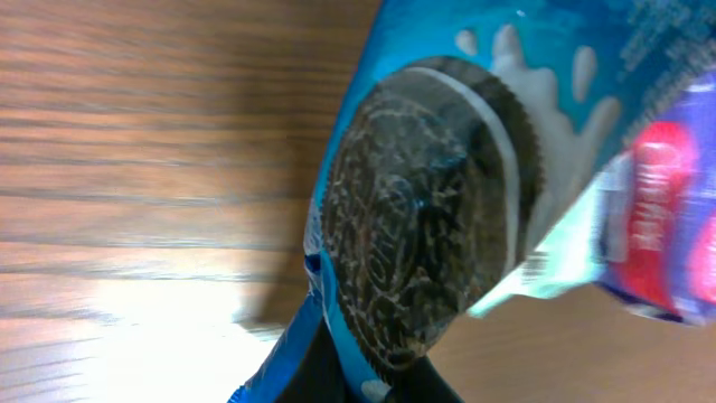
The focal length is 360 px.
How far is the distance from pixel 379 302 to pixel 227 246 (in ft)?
0.38

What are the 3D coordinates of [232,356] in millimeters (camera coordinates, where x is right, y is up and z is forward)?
(-57, -72, 167)

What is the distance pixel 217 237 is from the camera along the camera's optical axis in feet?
0.53

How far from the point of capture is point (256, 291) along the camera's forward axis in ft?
0.55

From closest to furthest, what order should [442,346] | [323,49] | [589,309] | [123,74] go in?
[123,74], [323,49], [442,346], [589,309]

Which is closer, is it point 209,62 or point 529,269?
point 209,62

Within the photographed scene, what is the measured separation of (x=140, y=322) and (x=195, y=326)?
2.2 centimetres

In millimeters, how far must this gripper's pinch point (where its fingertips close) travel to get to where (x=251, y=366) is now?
99

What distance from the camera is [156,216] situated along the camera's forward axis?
0.499 feet

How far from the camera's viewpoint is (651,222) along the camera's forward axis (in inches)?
7.03

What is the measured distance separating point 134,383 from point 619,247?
24.7 cm

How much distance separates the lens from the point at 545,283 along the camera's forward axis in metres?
0.19

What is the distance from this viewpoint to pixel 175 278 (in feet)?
0.51

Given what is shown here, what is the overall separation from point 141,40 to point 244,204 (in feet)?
0.25

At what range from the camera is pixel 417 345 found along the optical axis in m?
0.06

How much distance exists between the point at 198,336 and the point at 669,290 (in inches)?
8.91

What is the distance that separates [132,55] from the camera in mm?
144

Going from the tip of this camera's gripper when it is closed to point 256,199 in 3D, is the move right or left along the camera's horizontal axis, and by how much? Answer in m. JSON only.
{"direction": "left", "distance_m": 0.044}

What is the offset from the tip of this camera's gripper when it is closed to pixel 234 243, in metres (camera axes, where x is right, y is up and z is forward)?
(-0.054, 0.015, 0.068)

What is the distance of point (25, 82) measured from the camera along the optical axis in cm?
13.5

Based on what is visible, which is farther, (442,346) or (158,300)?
(442,346)

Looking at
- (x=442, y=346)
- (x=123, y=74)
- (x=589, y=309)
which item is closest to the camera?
(x=123, y=74)

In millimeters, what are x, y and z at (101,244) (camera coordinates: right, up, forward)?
(-104, -18, 147)

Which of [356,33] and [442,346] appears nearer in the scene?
[356,33]

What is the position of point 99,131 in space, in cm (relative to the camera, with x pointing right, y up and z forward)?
(-10.2, 2.7, 14.3)

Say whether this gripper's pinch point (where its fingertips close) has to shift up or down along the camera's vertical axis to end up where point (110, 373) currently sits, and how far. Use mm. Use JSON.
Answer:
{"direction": "down", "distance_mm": 39}

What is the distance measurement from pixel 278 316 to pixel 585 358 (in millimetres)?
202
